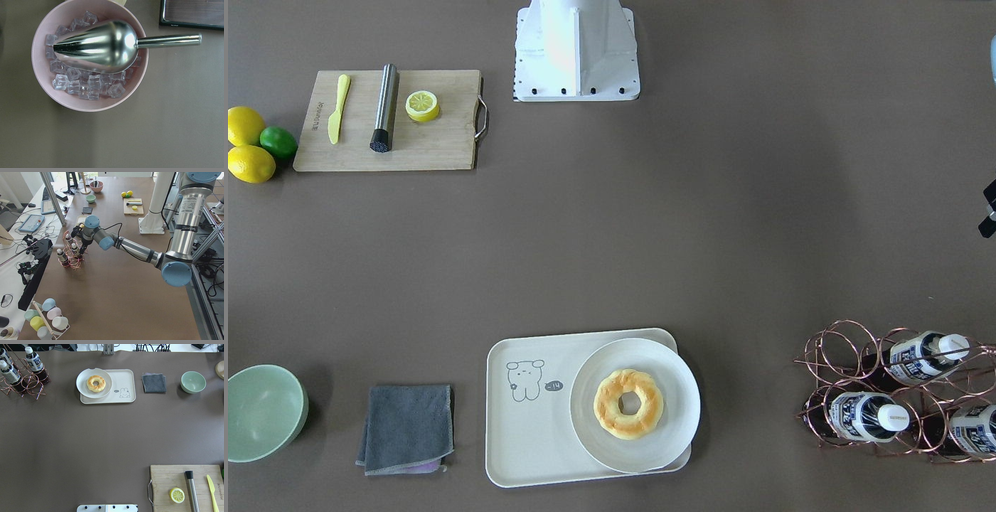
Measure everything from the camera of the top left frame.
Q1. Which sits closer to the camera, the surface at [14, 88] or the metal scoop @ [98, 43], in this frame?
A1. metal scoop @ [98, 43]

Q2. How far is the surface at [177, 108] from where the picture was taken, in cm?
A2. 37.1

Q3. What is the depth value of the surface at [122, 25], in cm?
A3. 26.4

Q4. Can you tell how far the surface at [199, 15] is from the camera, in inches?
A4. 14.7

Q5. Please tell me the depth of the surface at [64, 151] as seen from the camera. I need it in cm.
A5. 36.8

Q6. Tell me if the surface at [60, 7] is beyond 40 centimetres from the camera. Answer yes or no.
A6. no

